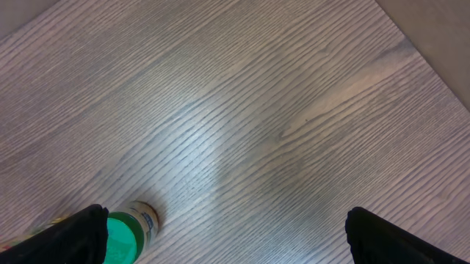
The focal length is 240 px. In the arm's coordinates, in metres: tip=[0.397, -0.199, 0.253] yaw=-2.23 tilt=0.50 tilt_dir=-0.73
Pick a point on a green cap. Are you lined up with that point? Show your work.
Green cap: at (121, 248)
Spot straight below the gripper: (226, 167)
Gap right in the image ≈ -0.118 m
Gap up in the image ≈ -0.083 m
Image right, in the arm's axes = (cos(yaw), sin(yaw)) = (cos(-2.23), sin(-2.23)) = (-0.612, -0.790)
Image up, in the arm's axes = (-sin(yaw), cos(yaw)) = (0.790, -0.612)
Move = gap right × image right + gap up × image up = -0.118 × (-0.612, -0.790) + (-0.083) × (0.790, -0.612) = (0.007, 0.144) m
New position = tip + move = (0.397, -0.199) + (0.007, 0.144) = (0.404, -0.055) m
Distance to move = √(0.007² + 0.144²) = 0.144 m
Lined up (within 0.02 m)? 0.144 ≥ 0.02, so no
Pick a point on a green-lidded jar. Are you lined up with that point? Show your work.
Green-lidded jar: at (133, 222)
Spot straight below the gripper: (226, 167)
Gap right in the image ≈ -0.109 m
Gap up in the image ≈ -0.058 m
Image right, in the arm's axes = (cos(yaw), sin(yaw)) = (cos(-2.23), sin(-2.23)) = (-0.612, -0.790)
Image up, in the arm's axes = (-sin(yaw), cos(yaw)) = (0.790, -0.612)
Move = gap right × image right + gap up × image up = -0.109 × (-0.612, -0.790) + (-0.058) × (0.790, -0.612) = (0.021, 0.122) m
New position = tip + move = (0.397, -0.199) + (0.021, 0.122) = (0.418, -0.077) m
Distance to move = √(0.021² + 0.122²) = 0.124 m
Lined up (within 0.02 m)? 0.124 ≥ 0.02, so no
